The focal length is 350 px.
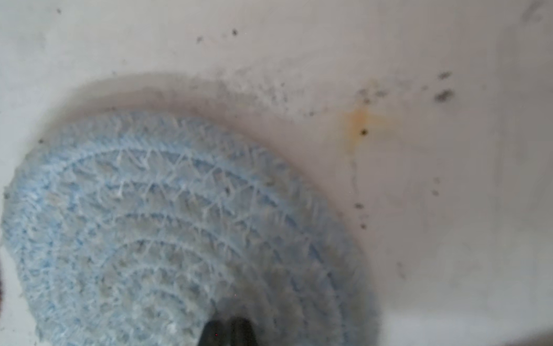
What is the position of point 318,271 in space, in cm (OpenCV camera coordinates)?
(0.9, 2.1, 8.5)

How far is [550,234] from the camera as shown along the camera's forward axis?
0.264ft

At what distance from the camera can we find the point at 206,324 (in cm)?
9.3

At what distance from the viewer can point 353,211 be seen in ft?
0.278

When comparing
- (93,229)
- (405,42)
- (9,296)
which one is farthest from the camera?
(9,296)

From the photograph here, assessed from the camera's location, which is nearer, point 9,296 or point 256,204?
point 256,204

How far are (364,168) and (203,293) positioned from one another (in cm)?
5.0

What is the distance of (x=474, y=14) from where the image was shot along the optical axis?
0.066 m

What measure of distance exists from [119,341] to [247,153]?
0.231 ft

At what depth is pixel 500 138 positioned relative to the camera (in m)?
0.074

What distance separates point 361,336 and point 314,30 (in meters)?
0.067

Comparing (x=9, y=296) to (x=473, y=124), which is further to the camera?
(x=9, y=296)

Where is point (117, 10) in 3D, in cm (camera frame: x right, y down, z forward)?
(-3.6, -3.4, 7.3)

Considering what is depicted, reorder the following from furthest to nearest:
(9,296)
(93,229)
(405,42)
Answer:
(9,296) → (93,229) → (405,42)

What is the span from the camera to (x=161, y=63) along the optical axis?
77 mm

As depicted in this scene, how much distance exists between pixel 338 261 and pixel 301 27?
0.161 ft

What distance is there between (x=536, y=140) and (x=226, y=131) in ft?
0.196

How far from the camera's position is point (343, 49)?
0.233ft

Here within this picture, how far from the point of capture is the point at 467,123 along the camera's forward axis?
0.243 ft

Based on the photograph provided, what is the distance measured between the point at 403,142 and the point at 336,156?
13 mm

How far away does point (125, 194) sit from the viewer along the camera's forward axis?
0.085m

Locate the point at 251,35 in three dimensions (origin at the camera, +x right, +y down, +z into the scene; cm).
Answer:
(-0.6, -2.7, 7.2)
